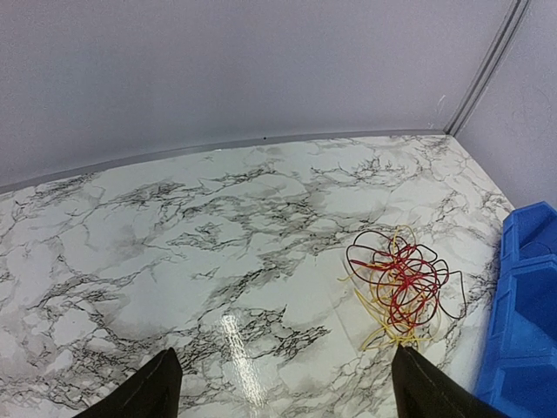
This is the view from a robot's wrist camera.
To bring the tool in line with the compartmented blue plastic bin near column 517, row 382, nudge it right.
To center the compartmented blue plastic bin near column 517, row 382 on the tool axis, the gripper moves 11.2 in to the right and 7.8 in down.
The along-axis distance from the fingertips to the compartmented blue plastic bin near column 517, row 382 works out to 2.8 in.
